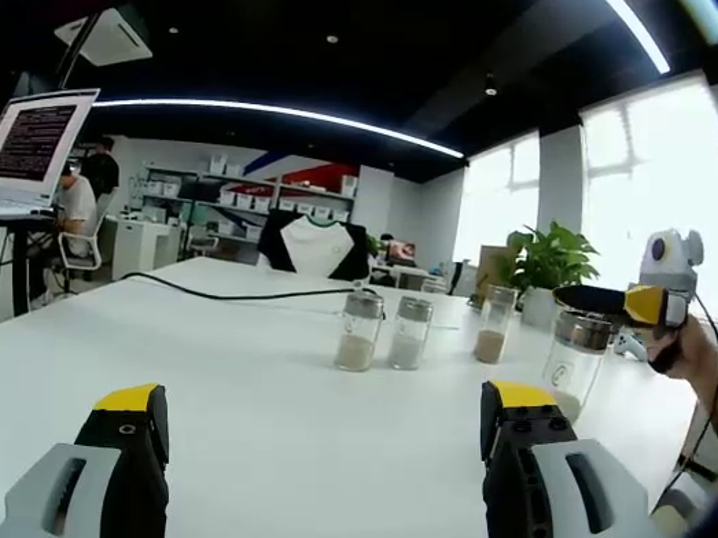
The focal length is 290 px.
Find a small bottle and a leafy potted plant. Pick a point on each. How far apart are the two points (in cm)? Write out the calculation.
Small bottle: pixel (364, 308), depth ~ 31.7 cm
Leafy potted plant: pixel (547, 262), depth ~ 74.8 cm
Gap in the image plane ~ 68.4 cm
Depth gap = 74.8 - 31.7 = 43.1 cm
Total distance = sqrt(gap in the image plane**2 + depth gap**2) = sqrt(68.4**2 + 43.1**2) = 80.8 cm
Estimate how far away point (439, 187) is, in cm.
465.8
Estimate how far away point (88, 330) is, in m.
0.25
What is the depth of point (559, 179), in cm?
209.7
